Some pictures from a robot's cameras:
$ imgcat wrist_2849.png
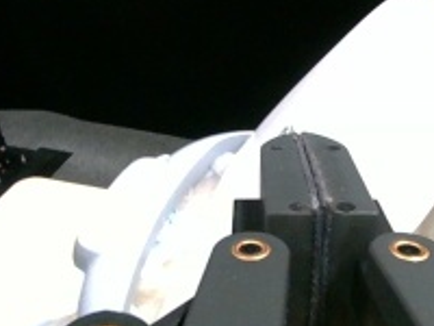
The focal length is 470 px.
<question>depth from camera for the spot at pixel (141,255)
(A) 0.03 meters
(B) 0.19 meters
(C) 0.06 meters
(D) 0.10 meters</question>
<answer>(B)</answer>
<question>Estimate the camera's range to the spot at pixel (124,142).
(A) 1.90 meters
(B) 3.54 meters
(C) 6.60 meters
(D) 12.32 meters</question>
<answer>(A)</answer>
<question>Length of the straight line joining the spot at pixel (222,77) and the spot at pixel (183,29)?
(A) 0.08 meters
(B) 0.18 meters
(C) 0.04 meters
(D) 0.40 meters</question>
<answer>(B)</answer>
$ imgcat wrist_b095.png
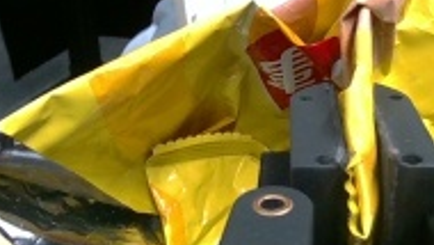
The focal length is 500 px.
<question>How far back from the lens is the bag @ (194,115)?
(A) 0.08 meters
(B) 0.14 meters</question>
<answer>(B)</answer>
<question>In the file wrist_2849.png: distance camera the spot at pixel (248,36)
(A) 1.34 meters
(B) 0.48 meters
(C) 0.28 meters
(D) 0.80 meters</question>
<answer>(A)</answer>
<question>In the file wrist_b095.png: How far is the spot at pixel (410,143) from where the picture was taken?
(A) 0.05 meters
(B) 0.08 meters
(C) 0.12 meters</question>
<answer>(B)</answer>
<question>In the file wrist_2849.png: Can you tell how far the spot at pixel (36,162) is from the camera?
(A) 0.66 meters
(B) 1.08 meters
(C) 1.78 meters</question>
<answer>(C)</answer>
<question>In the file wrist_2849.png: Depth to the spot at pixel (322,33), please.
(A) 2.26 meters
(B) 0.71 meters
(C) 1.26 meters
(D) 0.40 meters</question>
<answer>(C)</answer>
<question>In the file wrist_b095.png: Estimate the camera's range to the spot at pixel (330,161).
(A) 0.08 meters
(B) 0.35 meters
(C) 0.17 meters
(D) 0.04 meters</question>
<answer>(A)</answer>
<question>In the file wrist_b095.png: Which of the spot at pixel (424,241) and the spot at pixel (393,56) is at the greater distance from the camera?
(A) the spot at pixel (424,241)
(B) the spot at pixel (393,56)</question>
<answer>(B)</answer>
